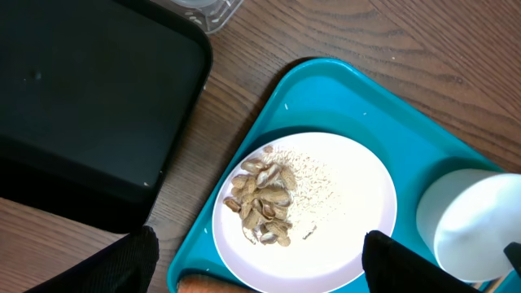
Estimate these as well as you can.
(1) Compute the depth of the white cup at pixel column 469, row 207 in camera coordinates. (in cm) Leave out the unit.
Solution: 29.6
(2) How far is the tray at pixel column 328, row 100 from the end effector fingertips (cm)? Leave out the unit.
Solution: 18.6
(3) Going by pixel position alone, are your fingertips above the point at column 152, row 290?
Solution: yes
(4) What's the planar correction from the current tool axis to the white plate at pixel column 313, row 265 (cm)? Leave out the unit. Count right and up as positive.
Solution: 6.0, -17.9
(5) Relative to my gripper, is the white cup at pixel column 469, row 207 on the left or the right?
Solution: right
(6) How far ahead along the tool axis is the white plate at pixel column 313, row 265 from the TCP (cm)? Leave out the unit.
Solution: 13.8
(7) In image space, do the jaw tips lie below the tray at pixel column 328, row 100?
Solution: yes
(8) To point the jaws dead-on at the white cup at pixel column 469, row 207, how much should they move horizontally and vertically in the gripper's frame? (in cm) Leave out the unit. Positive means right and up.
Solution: 23.6, -11.9
